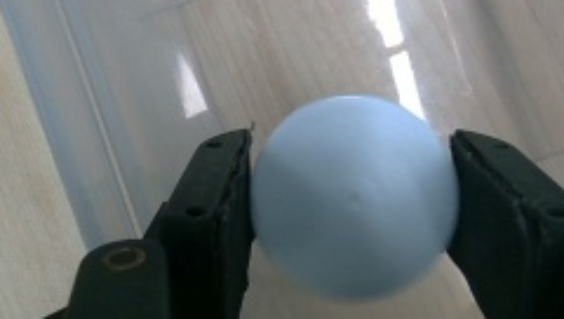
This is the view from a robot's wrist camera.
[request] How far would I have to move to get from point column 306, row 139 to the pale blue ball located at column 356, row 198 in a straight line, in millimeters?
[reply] It's about 13 millimeters.
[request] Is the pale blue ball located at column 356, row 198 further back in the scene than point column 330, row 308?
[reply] No
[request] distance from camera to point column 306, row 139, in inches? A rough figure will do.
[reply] The camera is 4 inches from point column 306, row 139.
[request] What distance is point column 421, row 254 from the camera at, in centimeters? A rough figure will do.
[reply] Roughly 9 centimeters from the viewpoint.
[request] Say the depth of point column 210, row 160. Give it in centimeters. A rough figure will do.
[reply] It's roughly 9 centimeters from the lens.
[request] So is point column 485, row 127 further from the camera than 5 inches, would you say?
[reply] Yes
